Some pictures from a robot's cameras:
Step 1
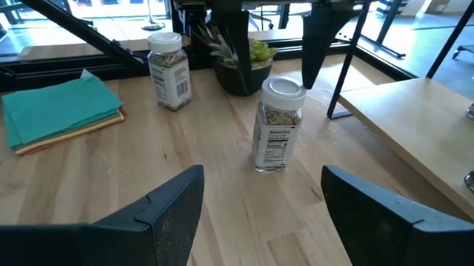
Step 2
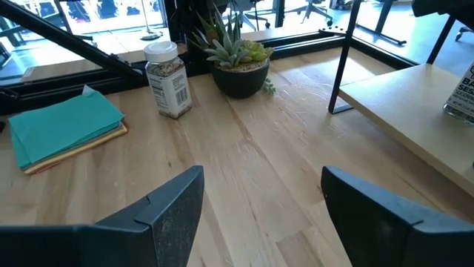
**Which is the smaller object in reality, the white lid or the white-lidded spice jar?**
the white lid

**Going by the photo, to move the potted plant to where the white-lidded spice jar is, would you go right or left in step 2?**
left

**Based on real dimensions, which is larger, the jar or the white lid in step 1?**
the jar

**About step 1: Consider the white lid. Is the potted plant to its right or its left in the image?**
right

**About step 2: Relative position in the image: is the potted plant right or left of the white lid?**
right

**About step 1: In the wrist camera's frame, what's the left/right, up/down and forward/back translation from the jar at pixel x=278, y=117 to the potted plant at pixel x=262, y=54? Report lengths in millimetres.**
left: 4 mm, up: 109 mm, forward: 139 mm

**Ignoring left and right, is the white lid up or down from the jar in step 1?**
up

